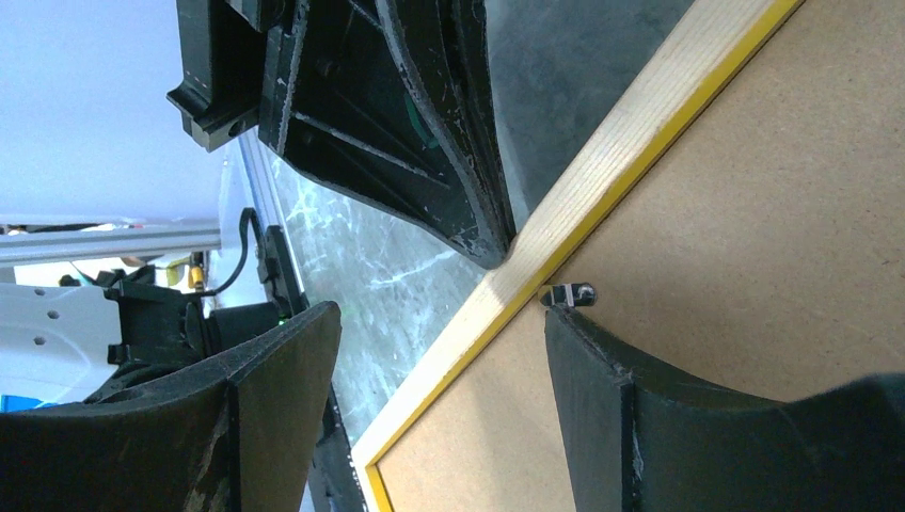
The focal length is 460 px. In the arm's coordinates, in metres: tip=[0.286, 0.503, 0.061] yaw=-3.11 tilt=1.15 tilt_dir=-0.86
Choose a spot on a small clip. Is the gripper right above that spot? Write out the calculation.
Small clip: pixel (570, 293)
Spot straight below the gripper: (503, 303)
Offset right in the picture ≈ 0.024 m
Offset up in the picture ≈ 0.006 m
Picture right, in the arm's axes = (cos(yaw), sin(yaw)) = (cos(-3.11), sin(-3.11)) = (-1.000, -0.032)
Picture up, in the arm's axes = (-sin(yaw), cos(yaw)) = (0.032, -1.000)
Move = offset right × picture right + offset up × picture up = 0.024 × (-1.000, -0.032) + 0.006 × (0.032, -1.000) = (-0.024, -0.007) m
Goal = tip + move = (0.286, 0.503) + (-0.024, -0.007) = (0.262, 0.496) m
Length of the move = √((-0.024)² + (-0.007)²) = 0.025 m
Lined up (within 0.02 m)? 0.025 ≥ 0.02, so no
